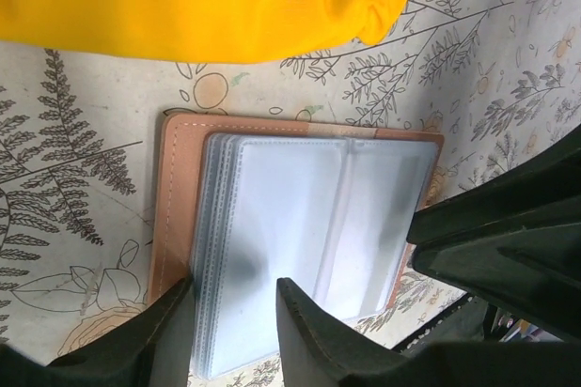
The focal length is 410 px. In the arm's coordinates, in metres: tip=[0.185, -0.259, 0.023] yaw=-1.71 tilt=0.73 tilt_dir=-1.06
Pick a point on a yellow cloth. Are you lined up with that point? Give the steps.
Yellow cloth: pixel (175, 30)
Where the gripper would land, going straight down: (234, 279)
Offset right in the image ~ -0.025 m
Offset up in the image ~ 0.082 m
Image right, in the arm's axes = (cos(yaw), sin(yaw)) = (cos(-1.71), sin(-1.71)) = (-0.139, -0.990)
Image up, in the arm's axes = (-sin(yaw), cos(yaw)) = (0.990, -0.139)
Move = offset right * image right + offset up * image up = -0.025 * (-0.139, -0.990) + 0.082 * (0.990, -0.139) = (0.085, 0.013) m
New position = tip + move = (0.185, -0.259) + (0.085, 0.013) = (0.270, -0.246) m
Length of the move = sqrt(0.085**2 + 0.013**2) = 0.086 m
Lined up (within 0.02 m)? 0.086 >= 0.02, so no
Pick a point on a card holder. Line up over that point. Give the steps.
Card holder: pixel (308, 199)
Where the gripper would land, going straight down: (234, 279)
Offset right in the image ~ 0.035 m
Offset up in the image ~ 0.023 m
Image right, in the arm's axes = (cos(yaw), sin(yaw)) = (cos(-1.71), sin(-1.71)) = (-0.139, -0.990)
Image up, in the arm's axes = (-sin(yaw), cos(yaw)) = (0.990, -0.139)
Move = offset right * image right + offset up * image up = 0.035 * (-0.139, -0.990) + 0.023 * (0.990, -0.139) = (0.018, -0.038) m
New position = tip + move = (0.185, -0.259) + (0.018, -0.038) = (0.203, -0.297) m
Length of the move = sqrt(0.018**2 + (-0.038)**2) = 0.042 m
Lined up before moving (within 0.02 m)? 0.042 >= 0.02, so no
